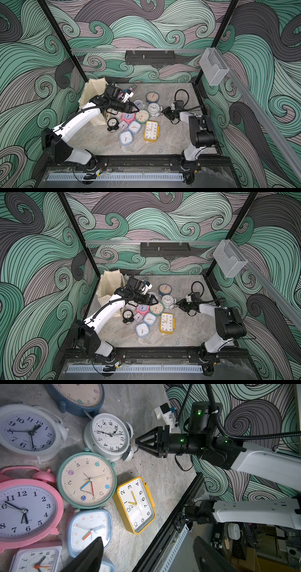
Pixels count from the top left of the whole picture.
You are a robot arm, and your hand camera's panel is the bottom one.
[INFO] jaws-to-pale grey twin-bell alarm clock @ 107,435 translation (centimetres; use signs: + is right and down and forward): [-11, -6, +24]
